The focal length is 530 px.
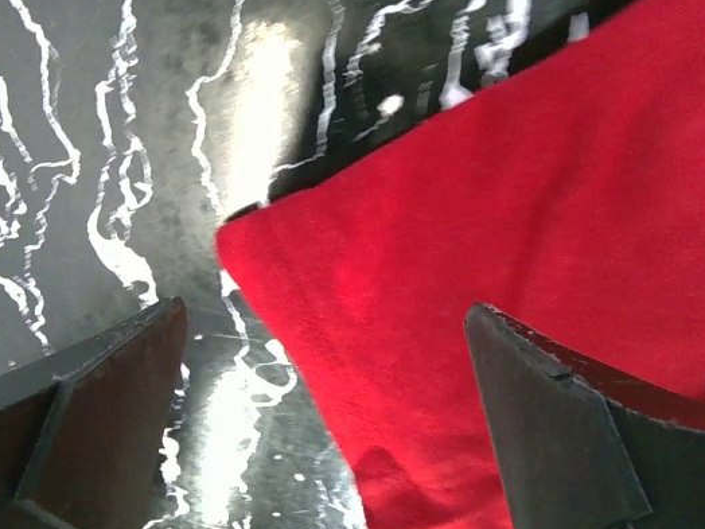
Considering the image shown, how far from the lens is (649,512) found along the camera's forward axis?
0.069 metres

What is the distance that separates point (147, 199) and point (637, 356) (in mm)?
177

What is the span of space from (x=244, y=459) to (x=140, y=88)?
0.170 m

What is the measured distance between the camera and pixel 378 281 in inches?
7.14

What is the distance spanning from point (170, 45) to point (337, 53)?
0.056m

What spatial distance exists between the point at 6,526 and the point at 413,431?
5.67 inches

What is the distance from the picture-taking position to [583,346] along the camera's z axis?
0.571 ft

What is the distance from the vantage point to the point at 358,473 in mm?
203

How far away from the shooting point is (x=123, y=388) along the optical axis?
4.03 inches

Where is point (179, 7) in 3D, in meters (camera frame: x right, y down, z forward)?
(-0.055, -0.082, 0.162)

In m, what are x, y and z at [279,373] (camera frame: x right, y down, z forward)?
(-0.031, 0.046, 0.223)

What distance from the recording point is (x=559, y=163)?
0.500 feet

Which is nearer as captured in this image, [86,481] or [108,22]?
[86,481]

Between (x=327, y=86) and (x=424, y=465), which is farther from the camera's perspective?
(x=424, y=465)

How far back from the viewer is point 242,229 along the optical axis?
184mm

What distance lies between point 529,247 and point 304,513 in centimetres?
17.8

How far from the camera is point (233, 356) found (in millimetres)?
221

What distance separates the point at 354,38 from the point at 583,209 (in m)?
0.086

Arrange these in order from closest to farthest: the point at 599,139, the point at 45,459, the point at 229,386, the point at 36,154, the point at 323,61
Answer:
the point at 45,459 < the point at 599,139 < the point at 323,61 < the point at 36,154 < the point at 229,386

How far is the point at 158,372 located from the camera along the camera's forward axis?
0.405 ft

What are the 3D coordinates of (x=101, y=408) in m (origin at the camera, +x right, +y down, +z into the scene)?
(-0.045, 0.026, 0.093)

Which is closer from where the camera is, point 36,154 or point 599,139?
point 599,139

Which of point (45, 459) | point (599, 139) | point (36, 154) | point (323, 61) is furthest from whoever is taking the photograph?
point (36, 154)
